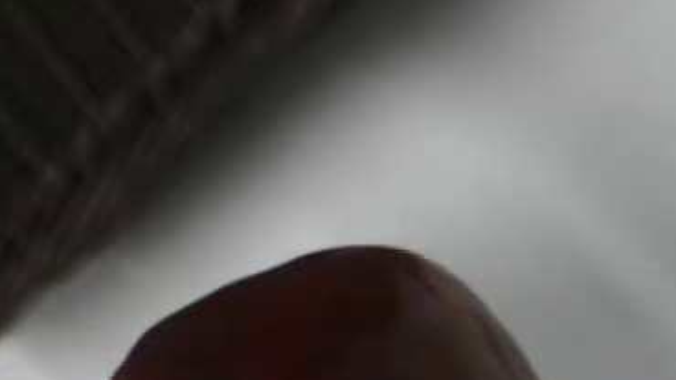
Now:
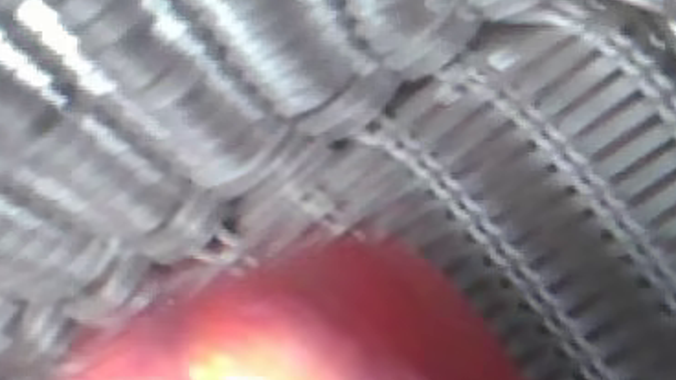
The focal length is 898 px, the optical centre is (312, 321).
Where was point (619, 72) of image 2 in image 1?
out of view
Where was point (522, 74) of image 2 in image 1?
out of view
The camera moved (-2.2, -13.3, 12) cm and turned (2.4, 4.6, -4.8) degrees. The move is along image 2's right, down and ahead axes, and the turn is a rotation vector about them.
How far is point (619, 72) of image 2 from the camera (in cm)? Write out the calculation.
In image 1: out of view, so can't triangulate
Depth by eye ≈ 18.0 cm
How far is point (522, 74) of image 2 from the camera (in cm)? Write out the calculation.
In image 1: out of view, so can't triangulate
Depth by eye ≈ 18.5 cm
